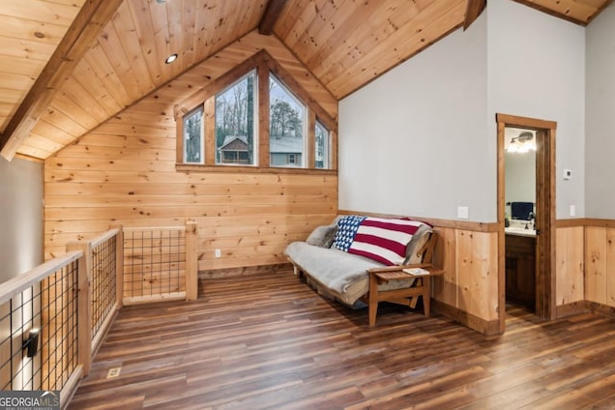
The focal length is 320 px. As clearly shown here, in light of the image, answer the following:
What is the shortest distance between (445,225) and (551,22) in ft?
7.56

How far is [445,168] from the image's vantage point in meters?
3.33

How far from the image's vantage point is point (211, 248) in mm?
4736

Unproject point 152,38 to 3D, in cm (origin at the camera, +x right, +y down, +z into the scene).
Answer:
(-146, -157, 303)

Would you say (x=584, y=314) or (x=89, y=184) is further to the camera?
(x=89, y=184)

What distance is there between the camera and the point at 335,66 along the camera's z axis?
4.76 m

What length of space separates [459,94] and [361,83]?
1.86 metres

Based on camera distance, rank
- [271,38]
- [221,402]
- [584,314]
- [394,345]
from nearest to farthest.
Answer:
[221,402]
[394,345]
[584,314]
[271,38]

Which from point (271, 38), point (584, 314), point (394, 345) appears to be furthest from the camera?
point (271, 38)

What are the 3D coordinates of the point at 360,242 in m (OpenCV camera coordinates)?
(0.65, 0.46, 3.99)

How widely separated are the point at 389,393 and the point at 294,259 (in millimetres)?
2364

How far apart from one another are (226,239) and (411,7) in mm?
3713

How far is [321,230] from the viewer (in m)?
4.68

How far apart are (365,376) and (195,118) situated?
406 cm

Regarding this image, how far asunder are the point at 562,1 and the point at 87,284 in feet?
15.9

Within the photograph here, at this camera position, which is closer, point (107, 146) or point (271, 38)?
point (107, 146)

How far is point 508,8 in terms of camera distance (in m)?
2.97

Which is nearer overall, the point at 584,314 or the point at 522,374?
the point at 522,374

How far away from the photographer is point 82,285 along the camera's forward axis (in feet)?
7.35

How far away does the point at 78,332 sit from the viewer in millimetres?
2218

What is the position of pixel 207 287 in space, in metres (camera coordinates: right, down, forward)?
(-1.32, 1.09, 4.27)

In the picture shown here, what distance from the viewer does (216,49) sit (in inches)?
181

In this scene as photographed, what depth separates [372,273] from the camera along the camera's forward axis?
3017 millimetres
